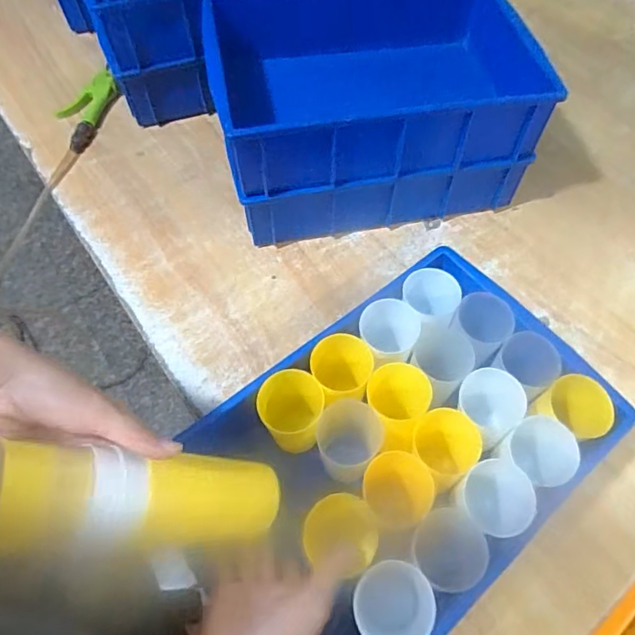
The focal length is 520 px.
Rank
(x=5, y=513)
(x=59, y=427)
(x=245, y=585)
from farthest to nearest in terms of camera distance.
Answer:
(x=245, y=585) → (x=59, y=427) → (x=5, y=513)

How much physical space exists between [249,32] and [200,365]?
1.507 ft

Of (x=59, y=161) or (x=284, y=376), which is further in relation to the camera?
(x=59, y=161)

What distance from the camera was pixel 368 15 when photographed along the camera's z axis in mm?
694

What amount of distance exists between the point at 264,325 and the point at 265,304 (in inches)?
1.22

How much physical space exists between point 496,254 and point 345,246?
21.2 cm

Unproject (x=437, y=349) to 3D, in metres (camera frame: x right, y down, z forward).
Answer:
(0.130, 0.033, 0.553)

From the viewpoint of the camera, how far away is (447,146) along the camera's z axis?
603 millimetres

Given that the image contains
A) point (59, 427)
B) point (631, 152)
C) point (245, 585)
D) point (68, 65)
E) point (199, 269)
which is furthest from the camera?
point (68, 65)

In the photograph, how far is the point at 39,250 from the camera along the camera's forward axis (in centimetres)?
156.9

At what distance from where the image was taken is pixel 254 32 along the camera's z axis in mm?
701

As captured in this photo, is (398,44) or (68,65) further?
(68,65)

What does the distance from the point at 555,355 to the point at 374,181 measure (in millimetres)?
294

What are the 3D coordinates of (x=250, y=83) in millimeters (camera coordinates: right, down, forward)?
(-103, -368, 792)

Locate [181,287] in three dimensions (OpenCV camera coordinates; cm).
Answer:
(-17.5, -4.2, 68.2)

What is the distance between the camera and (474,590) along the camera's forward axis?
422 mm

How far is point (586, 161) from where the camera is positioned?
2.505 ft

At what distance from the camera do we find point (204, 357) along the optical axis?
640 millimetres

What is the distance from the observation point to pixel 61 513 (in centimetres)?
31.2

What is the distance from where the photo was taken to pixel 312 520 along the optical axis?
45.6cm

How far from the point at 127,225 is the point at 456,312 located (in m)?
0.467

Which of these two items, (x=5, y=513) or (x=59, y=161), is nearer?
(x=5, y=513)

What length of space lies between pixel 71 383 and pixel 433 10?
67.8cm
